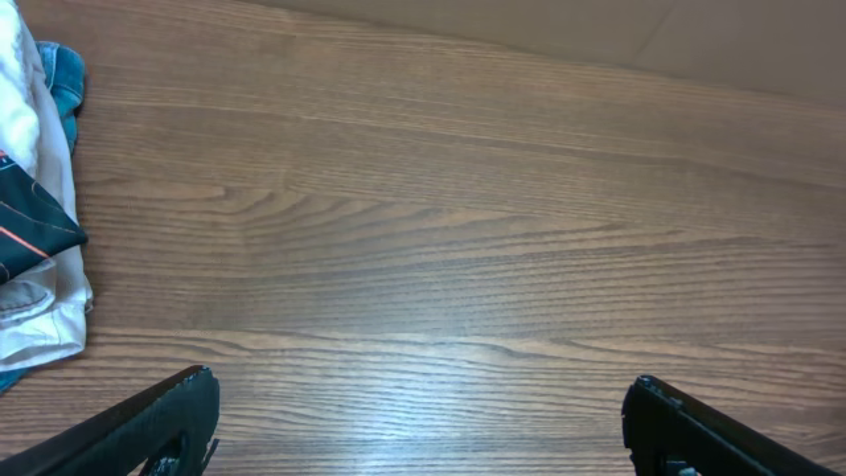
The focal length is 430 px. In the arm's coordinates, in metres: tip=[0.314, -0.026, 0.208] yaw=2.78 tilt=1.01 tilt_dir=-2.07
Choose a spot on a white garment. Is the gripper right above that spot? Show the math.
White garment: pixel (45, 298)
Spot straight below the gripper: (350, 459)
Offset right in the image ≈ -0.187 m
Offset up in the image ≈ 0.077 m
Image right, in the arm's axes = (cos(yaw), sin(yaw)) = (cos(2.78), sin(2.78)) = (-0.935, 0.354)
Image up, in the arm's axes = (-sin(yaw), cos(yaw)) = (-0.354, -0.935)
Move = offset right × image right + offset up × image up = -0.187 × (-0.935, 0.354) + 0.077 × (-0.354, -0.935) = (0.148, -0.138) m
Target = tip + move = (0.314, -0.026) + (0.148, -0.138) = (0.462, -0.164) m
Distance to move = √(0.148² + (-0.138)²) = 0.202 m
Lined up (within 0.02 m)? 0.202 ≥ 0.02, so no
